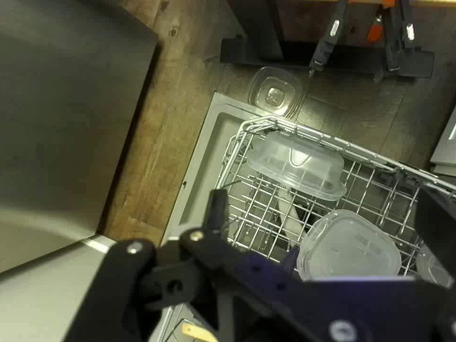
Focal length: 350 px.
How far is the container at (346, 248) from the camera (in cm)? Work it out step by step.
True size ≈ 15.4 cm
Edges: (300, 246), (392, 241)
Size in pixels = √((392 - 300)² + (246 - 241)²) = 92 px
Depth = focal length × true size / size in pixels = 350 × 15.4 / 92 = 58.6 cm
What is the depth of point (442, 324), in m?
0.074
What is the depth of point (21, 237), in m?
0.916
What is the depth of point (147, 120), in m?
1.299
